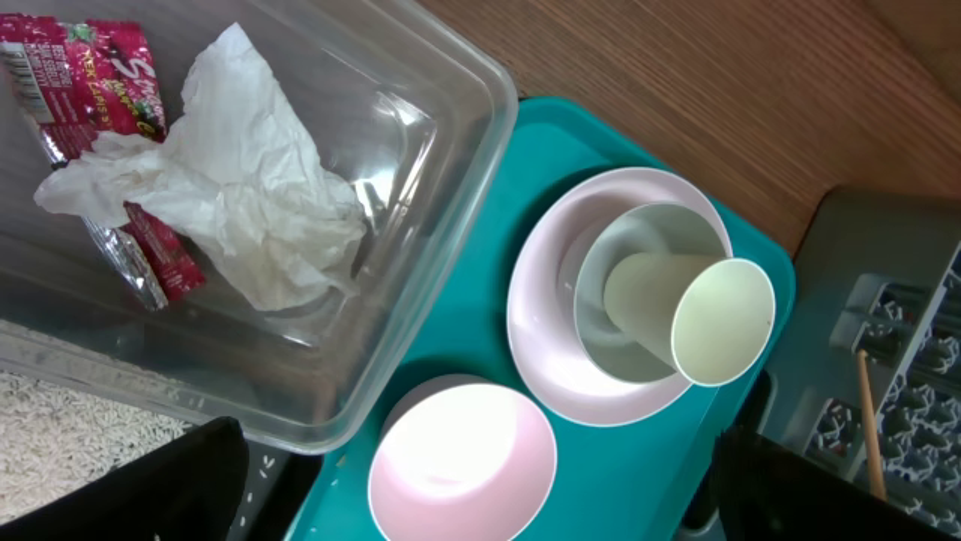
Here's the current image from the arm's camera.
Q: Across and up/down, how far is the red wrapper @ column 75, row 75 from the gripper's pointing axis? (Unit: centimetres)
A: The gripper should go 18.1 cm left and 5.6 cm up.
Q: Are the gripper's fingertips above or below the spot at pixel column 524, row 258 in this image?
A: In the image, the gripper's fingertips are below the spot at pixel column 524, row 258.
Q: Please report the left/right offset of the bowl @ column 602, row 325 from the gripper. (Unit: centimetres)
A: Roughly 8.7 cm right.
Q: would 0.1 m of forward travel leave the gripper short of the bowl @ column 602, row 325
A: yes
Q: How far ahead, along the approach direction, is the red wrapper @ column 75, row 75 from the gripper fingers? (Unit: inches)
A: Around 6.3 in forward.
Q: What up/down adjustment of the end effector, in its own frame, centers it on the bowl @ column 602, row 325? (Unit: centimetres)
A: The TCP, moving up or down in the gripper's own frame to center on the bowl @ column 602, row 325, needs to go 11.7 cm down.
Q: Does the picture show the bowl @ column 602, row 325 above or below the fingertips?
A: In the picture, the bowl @ column 602, row 325 is above the fingertips.
